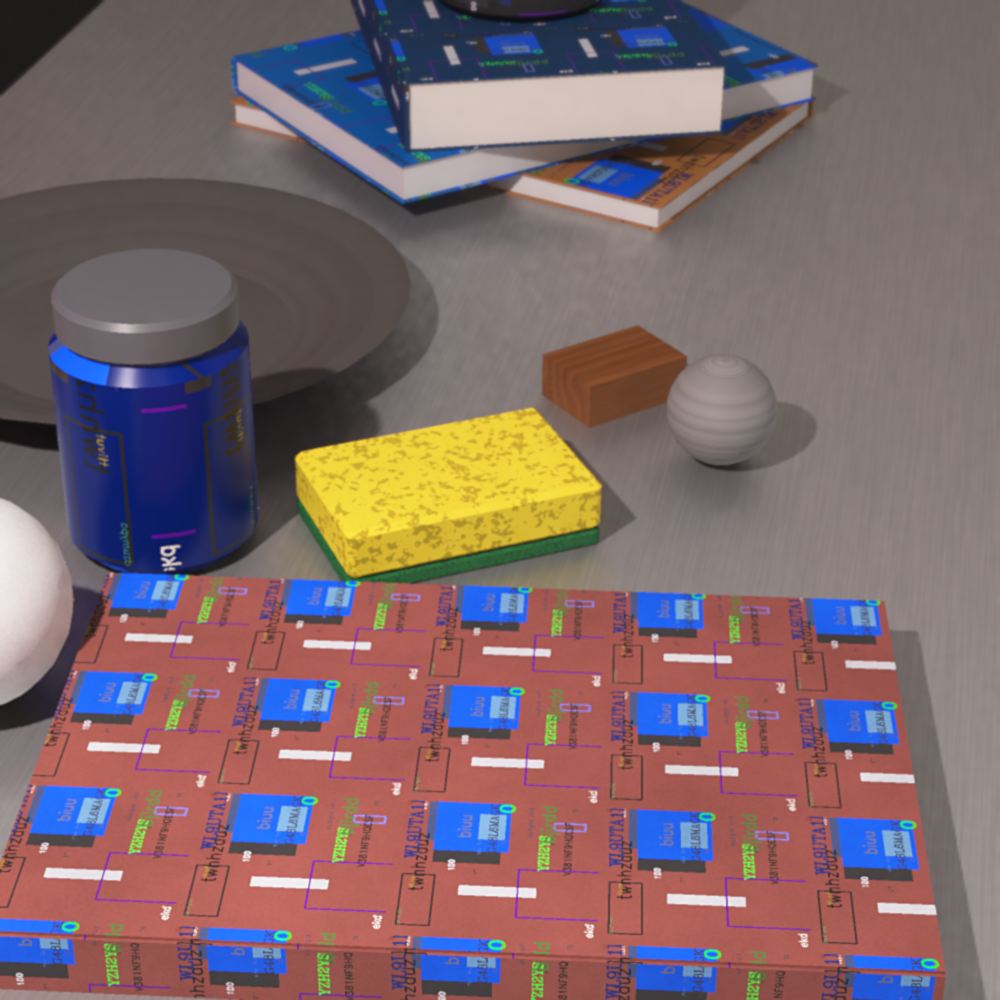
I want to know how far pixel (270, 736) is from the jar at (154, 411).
13 centimetres
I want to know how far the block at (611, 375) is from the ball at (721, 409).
6 centimetres
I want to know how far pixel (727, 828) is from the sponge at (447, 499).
18 centimetres
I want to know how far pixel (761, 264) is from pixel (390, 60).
19 centimetres
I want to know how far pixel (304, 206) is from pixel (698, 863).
44 centimetres
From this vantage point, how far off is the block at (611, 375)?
84 centimetres
